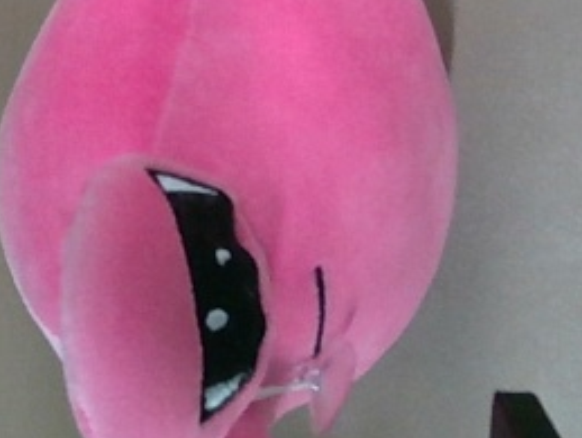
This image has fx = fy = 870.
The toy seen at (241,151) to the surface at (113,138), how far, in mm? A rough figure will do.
30 mm

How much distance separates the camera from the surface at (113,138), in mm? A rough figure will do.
201 mm

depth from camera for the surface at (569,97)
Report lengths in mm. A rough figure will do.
302 mm

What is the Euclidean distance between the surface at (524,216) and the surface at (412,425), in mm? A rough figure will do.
118 mm

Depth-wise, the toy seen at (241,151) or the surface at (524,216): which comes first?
the toy seen at (241,151)

